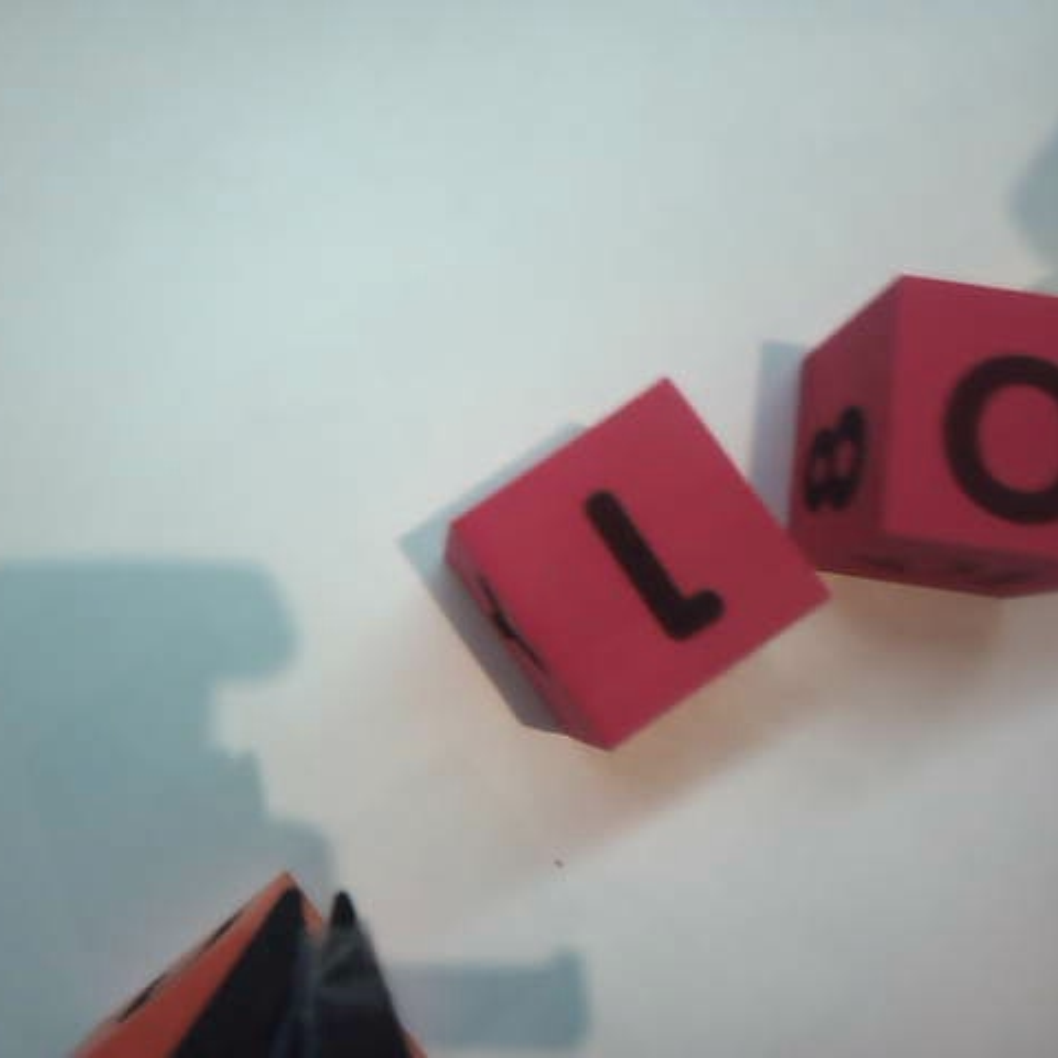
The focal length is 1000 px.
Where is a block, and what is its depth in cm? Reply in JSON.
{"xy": [629, 567], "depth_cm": 18.4}
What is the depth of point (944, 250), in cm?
24.4
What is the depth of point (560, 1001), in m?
0.22
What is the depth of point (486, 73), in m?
0.26
